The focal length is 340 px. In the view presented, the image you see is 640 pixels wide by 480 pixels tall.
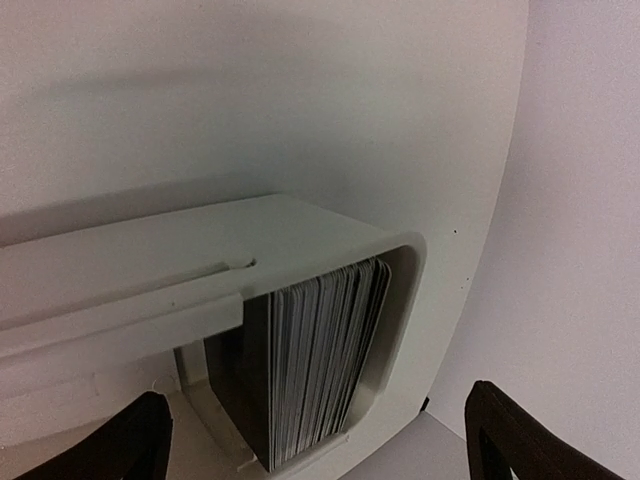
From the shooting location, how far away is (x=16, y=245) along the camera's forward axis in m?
0.077

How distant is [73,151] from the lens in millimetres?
82

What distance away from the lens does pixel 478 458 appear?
81 millimetres

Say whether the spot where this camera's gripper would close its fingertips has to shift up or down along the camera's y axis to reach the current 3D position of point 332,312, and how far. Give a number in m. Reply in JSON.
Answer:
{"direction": "up", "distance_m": 0.032}

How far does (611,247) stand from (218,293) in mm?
361

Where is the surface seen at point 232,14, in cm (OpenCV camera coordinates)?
(-2.7, -7.5, 9.5)

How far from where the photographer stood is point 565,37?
22.9 cm

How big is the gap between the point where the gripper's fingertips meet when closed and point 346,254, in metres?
0.050

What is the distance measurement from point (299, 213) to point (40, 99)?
0.293 feet

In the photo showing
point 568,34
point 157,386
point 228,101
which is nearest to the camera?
point 228,101

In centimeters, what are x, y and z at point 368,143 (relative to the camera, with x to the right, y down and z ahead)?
(2.7, -4.7, 16.2)

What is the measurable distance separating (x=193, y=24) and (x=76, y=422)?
0.161 metres

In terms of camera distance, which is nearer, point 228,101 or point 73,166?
point 73,166

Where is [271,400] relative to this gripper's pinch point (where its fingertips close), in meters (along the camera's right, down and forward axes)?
(-0.012, -0.004, 0.003)

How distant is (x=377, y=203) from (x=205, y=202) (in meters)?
0.099

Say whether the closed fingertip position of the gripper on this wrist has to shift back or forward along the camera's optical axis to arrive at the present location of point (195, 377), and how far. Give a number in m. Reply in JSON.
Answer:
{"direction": "forward", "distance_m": 0.044}

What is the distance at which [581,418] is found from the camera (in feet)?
0.956

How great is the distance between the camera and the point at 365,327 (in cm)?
10.8

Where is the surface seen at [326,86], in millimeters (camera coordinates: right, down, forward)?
(6, -63, 132)

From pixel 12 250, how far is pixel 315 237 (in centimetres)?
9.0

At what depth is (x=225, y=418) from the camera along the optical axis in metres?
0.126

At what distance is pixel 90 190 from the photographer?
0.090 m

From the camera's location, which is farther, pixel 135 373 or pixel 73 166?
pixel 135 373

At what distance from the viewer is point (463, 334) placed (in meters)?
0.419

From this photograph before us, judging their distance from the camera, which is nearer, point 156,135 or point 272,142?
point 156,135

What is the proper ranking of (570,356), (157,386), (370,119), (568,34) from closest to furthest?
(157,386) < (370,119) < (568,34) < (570,356)

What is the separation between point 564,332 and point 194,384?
37.5 centimetres
